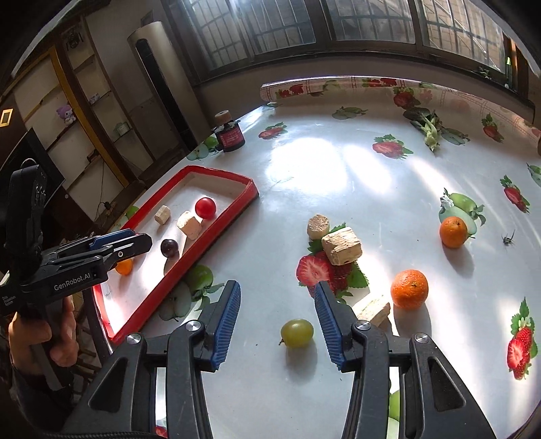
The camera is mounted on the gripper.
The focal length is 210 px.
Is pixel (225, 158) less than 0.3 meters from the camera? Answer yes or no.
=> No.
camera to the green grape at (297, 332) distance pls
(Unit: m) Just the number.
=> 0.154
